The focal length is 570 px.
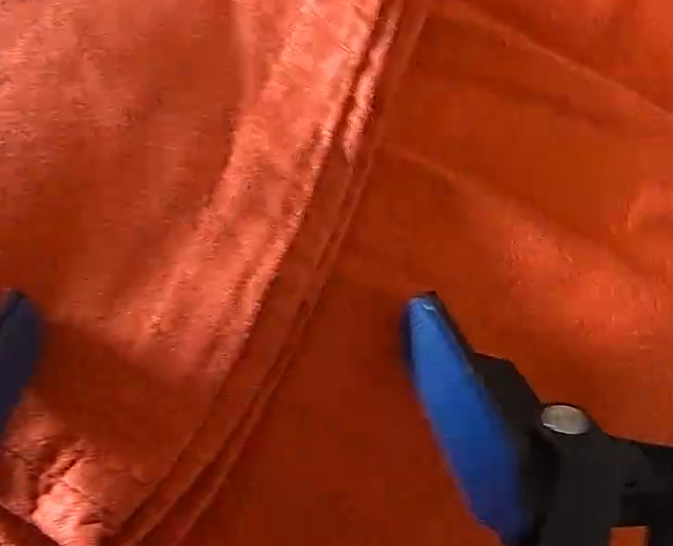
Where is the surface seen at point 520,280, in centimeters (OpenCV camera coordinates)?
(4.4, 0.3, 13.2)

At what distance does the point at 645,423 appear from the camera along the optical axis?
0.12m

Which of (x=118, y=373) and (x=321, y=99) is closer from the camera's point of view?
(x=118, y=373)

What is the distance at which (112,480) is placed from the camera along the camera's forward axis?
9.8 cm

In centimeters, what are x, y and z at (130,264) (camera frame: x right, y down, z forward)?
(-4.3, -0.1, 11.6)

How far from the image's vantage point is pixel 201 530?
0.10 m

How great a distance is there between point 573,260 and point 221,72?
0.330ft

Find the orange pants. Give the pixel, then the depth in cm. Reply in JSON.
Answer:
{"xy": [223, 119], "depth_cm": 13.1}

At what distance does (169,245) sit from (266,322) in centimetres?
2.7

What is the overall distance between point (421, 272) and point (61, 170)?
3.36 inches

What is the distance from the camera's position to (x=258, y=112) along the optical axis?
13.3 centimetres

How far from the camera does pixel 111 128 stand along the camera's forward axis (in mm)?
125

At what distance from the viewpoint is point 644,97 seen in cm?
16.1

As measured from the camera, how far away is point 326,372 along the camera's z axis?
117 millimetres

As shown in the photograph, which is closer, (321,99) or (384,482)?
(384,482)

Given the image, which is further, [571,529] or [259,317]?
[259,317]

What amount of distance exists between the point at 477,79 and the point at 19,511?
153 millimetres

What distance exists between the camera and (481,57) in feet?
0.51
